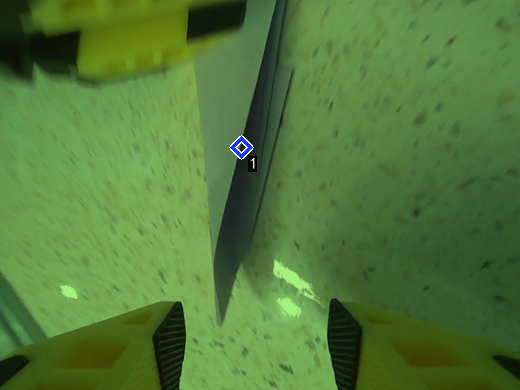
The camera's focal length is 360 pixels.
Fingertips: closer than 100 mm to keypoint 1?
yep
